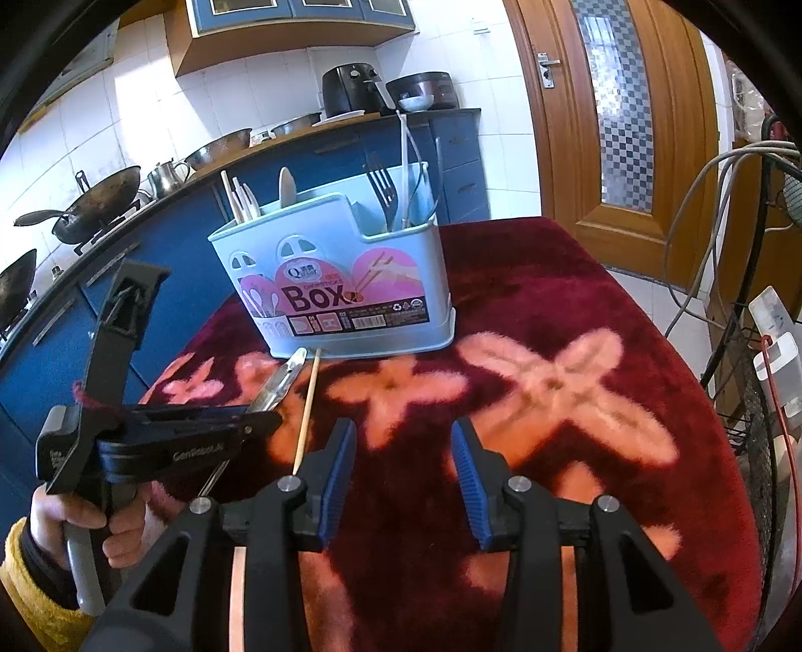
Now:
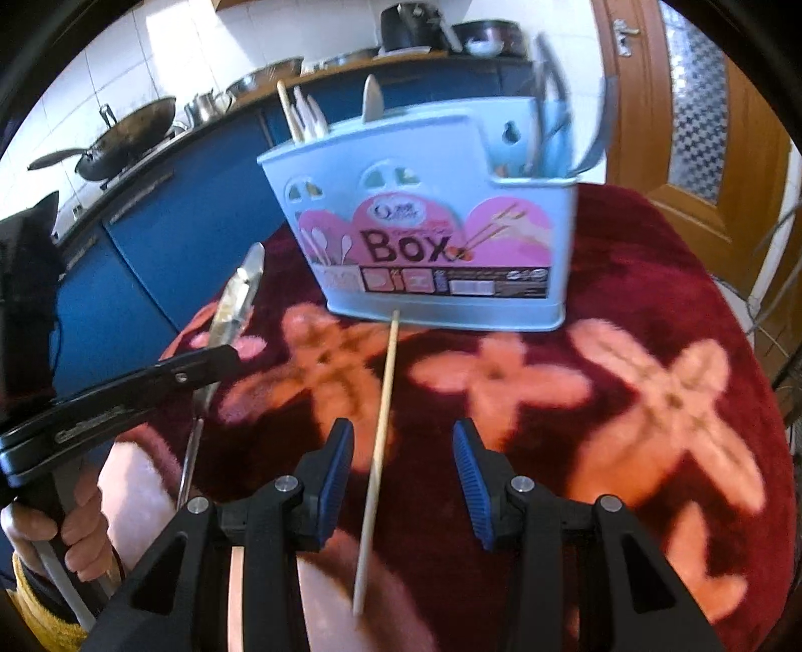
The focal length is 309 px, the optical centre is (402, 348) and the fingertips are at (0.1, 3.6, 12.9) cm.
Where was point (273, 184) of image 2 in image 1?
[221, 257]
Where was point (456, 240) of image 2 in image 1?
[348, 287]
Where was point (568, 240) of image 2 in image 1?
[434, 272]
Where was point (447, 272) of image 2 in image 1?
[347, 312]
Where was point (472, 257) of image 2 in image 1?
[363, 298]
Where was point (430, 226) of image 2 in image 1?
[327, 279]
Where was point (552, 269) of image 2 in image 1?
[425, 297]
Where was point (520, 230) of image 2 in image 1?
[392, 272]
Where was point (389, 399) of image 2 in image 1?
[309, 413]
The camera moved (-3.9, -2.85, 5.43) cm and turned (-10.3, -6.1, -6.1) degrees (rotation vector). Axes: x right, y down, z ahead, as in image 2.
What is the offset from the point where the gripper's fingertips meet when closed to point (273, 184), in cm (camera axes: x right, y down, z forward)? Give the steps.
In image 1: (221, 257)
Lens distortion: too large to triangulate
Estimated depth: about 17.0 cm
Right of the camera: about -8.5 cm
Down from the camera: about -10.8 cm
From the fingertips = (right, down, depth) - fingertips = (-8.5, -10.8, 17.0) - (0.1, 3.6, 12.9) = (-8.6, -14.4, 4.1) cm
Between the fingers? no
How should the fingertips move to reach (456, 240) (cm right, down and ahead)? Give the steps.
In image 1: (348, 287)
Lens distortion: small
Without the rotation = (348, 287) rotated by (10.3, 6.1, 6.1) degrees = (389, 224)
Disparity in x = 389 - 456 = -67 px
Pixels from centre = 389 - 402 = -13 px
Depth = (focal length * move right - pixels from centre * move ahead) / disparity = (309 * (-3.9) - (-13) * 5.43) / (-67) = (-1205.1 - (-70.59)) / (-67) = -1134.51 / (-67) = 16.9 cm
Right of the camera: about 3.2 cm
Down from the camera: about -6.3 cm
From the fingertips = (right, down, depth) - fingertips = (3.2, -6.3, 16.9) - (0.1, 3.6, 12.9) = (3.1, -9.9, 4.0) cm
Between the fingers? no
